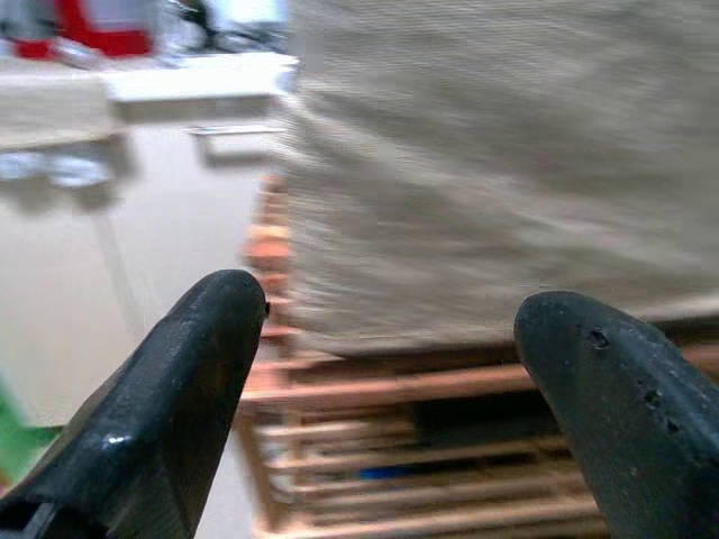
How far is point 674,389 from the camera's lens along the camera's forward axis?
6.2 cm

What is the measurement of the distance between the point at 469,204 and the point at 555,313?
8.13 inches

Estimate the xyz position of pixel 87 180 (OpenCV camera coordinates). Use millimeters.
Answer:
(-495, -153, 823)

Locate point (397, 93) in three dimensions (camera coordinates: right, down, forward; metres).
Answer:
(0.021, -0.095, 0.254)

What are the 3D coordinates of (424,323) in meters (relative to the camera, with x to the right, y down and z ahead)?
(0.046, 0.043, 0.330)

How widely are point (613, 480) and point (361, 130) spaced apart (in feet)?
0.722

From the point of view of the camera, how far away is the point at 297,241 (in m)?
0.289

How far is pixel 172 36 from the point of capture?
0.918 m

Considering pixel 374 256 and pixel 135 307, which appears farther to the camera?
pixel 135 307

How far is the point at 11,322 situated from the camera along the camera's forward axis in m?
0.907

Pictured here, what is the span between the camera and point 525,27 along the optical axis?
25.4cm

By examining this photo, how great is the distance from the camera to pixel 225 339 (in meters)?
0.080

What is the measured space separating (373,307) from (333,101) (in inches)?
5.54

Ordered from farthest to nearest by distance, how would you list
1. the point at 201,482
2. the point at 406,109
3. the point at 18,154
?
the point at 18,154
the point at 406,109
the point at 201,482

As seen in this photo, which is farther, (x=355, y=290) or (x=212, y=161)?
(x=212, y=161)

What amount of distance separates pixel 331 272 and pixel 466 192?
10.1 cm

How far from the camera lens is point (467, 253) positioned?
30.4 cm

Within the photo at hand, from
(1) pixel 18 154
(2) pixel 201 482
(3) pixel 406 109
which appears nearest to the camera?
(2) pixel 201 482

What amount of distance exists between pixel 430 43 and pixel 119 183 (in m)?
0.757

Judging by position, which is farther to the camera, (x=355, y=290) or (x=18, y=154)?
(x=18, y=154)

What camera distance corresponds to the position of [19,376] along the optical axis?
37.42 inches

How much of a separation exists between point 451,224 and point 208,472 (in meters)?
0.242

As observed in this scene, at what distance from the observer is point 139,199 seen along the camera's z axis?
84.9 centimetres
